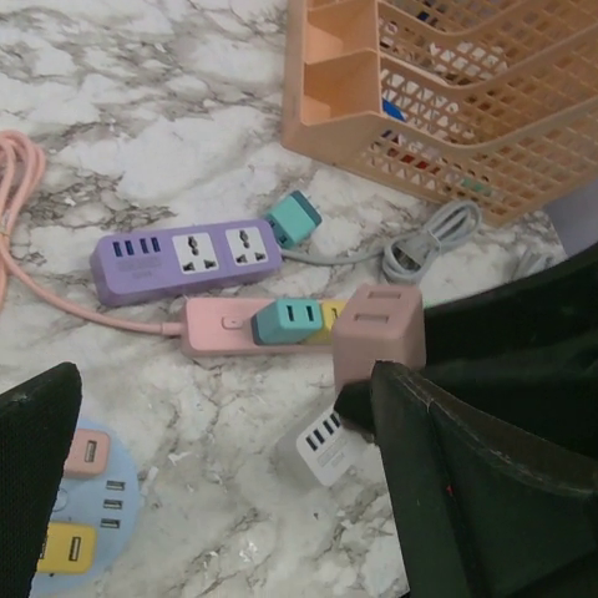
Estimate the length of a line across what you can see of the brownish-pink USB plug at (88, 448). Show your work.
Physical size ≈ 2.7 cm
Endpoints: (82, 478), (93, 430)
Size in pixels = √((93 − 82)² + (478 − 430)²) = 49 px
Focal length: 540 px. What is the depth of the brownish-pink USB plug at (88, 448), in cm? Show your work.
Distance from the camera = focal length × physical size / size in pixels = 540 × 2.7 / 49 = 29.8 cm
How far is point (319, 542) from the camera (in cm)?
44.4
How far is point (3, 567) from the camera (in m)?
0.101
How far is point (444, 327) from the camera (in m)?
0.210
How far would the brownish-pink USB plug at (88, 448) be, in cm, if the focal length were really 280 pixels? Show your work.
Distance from the camera = focal length × physical size / size in pixels = 280 × 2.7 / 49 = 15.4 cm
